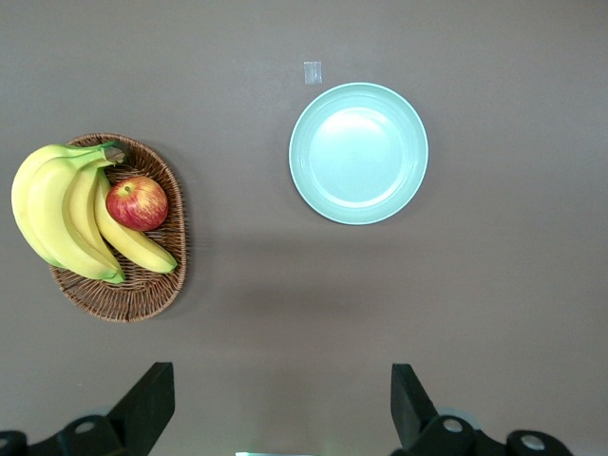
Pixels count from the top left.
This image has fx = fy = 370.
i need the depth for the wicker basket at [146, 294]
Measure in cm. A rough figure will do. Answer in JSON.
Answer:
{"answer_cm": 57}
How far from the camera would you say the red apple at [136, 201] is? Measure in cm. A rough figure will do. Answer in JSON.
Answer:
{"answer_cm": 49}
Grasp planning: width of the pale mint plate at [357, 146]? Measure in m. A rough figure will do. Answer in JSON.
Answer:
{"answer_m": 0.20}
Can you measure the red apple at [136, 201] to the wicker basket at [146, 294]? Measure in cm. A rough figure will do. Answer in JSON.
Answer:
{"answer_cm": 16}
